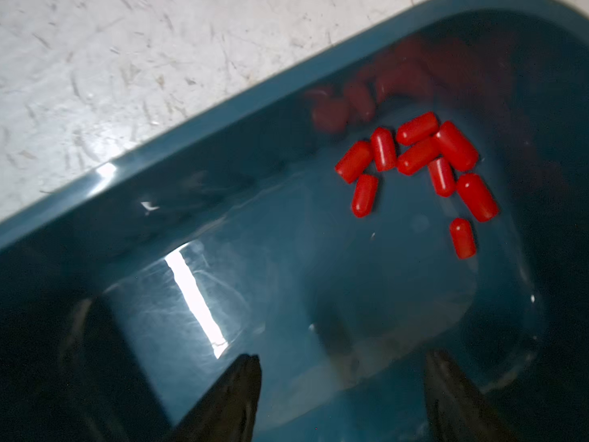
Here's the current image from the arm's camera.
Question: What's the depth to the spot at pixel [24, 20] in centimetres? Leave out the unit.
Answer: 13.6

Question: What's the depth to the spot at pixel [497, 239] in centimetres? Leave out the unit.
Answer: 12.7

Question: What's the depth to the spot at pixel [342, 192] in centimetres? Leave out the unit.
Answer: 13.2

Question: What's the depth to the spot at pixel [450, 306] in centimetres? Leave out the unit.
Answer: 13.2

Question: What's the depth to the spot at pixel [197, 317] in centimetres? Leave out the unit.
Answer: 14.3

